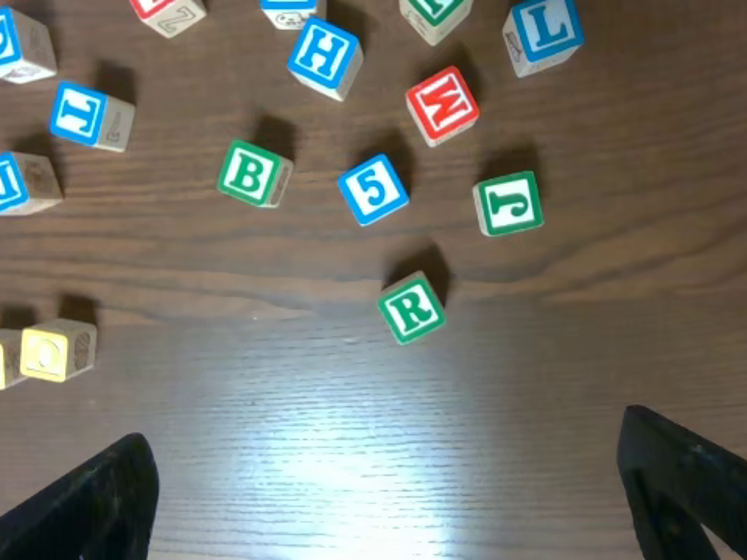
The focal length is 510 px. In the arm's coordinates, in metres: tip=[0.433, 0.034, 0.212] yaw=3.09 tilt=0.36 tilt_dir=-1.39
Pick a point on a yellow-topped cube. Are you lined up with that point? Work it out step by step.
Yellow-topped cube: pixel (58, 341)
Going straight down, the gripper lands at: (401, 313)
Gap right in the picture ~ -0.209 m
Gap up in the picture ~ -0.022 m
Picture right, in the arm's axes = (cos(yaw), sin(yaw)) = (cos(3.09), sin(3.09)) = (-0.999, 0.052)
Picture up, in the arm's axes = (-sin(yaw), cos(yaw)) = (-0.052, -0.999)
Move = gap right * picture right + gap up * picture up = -0.209 * (-0.999, 0.052) + (-0.022) * (-0.052, -0.999) = (0.210, 0.011) m
Target = tip + move = (0.433, 0.034) + (0.210, 0.011) = (0.643, 0.045) m
Distance to move = sqrt(0.210**2 + 0.011**2) = 0.210 m
Lined up (within 0.02 m)? 0.210 >= 0.02, so no
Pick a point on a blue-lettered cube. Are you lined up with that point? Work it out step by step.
Blue-lettered cube: pixel (324, 63)
Going straight down, the gripper lands at: (401, 313)
Gap right in the picture ~ -0.042 m
Gap up in the picture ~ 0.136 m
Picture right, in the arm's axes = (cos(yaw), sin(yaw)) = (cos(3.09), sin(3.09)) = (-0.999, 0.052)
Picture up, in the arm's axes = (-sin(yaw), cos(yaw)) = (-0.052, -0.999)
Move = gap right * picture right + gap up * picture up = -0.042 * (-0.999, 0.052) + 0.136 * (-0.052, -0.999) = (0.035, -0.138) m
Target = tip + move = (0.433, 0.034) + (0.035, -0.138) = (0.468, -0.104) m
Distance to move = sqrt(0.035**2 + (-0.138)**2) = 0.142 m
Lined up (within 0.02 m)? 0.142 >= 0.02, so no
